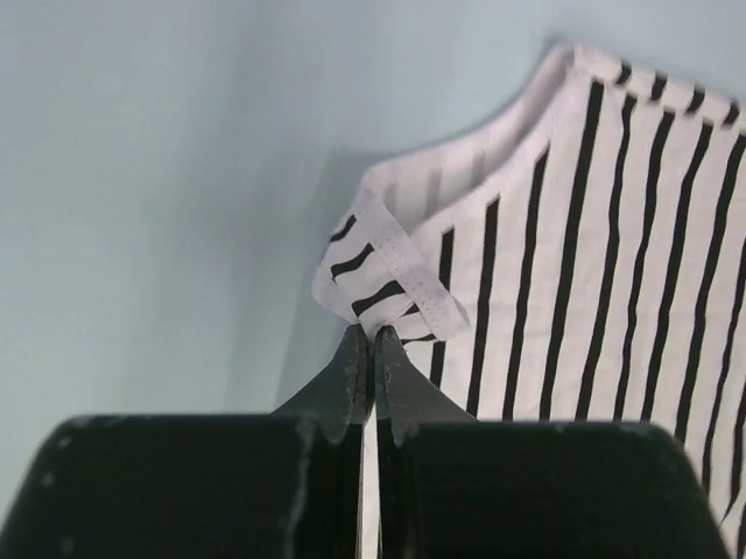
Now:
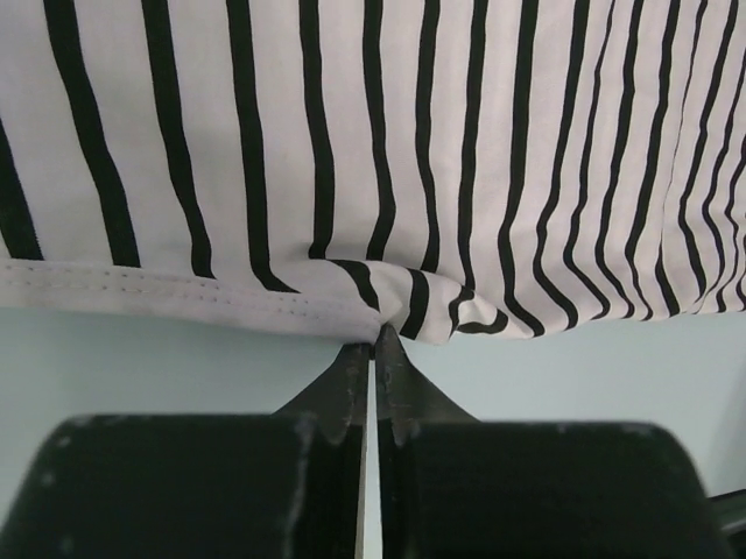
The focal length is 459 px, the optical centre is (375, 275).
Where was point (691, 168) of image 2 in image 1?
out of view
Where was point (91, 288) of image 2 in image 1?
out of view
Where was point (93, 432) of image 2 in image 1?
on the gripper
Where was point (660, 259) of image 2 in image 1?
out of view
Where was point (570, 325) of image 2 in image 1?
out of view
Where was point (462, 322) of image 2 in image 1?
out of view
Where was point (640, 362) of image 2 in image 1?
out of view
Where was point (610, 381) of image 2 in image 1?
out of view
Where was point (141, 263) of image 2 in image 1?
out of view
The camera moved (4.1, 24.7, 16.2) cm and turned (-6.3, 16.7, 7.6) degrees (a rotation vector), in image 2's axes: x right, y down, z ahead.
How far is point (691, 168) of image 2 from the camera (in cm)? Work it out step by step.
Same point in image 1: out of view, so can't triangulate
Estimated depth ≈ 20.3 cm
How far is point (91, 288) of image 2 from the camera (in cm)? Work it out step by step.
Same point in image 1: out of view, so can't triangulate
Estimated depth ≈ 12.1 cm
